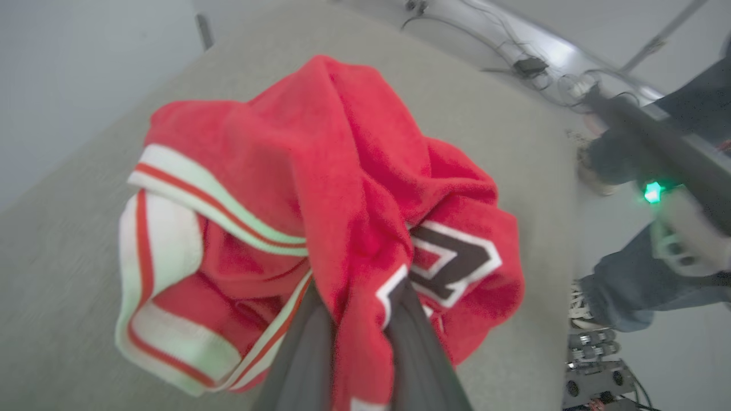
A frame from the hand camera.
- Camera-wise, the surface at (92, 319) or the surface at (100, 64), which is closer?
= surface at (92, 319)
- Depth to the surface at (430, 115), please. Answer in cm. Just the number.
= 36.4
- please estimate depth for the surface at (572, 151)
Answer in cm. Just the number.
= 40.0
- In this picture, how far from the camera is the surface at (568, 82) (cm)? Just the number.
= 107.4
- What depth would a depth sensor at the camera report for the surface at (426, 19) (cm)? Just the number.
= 113.7
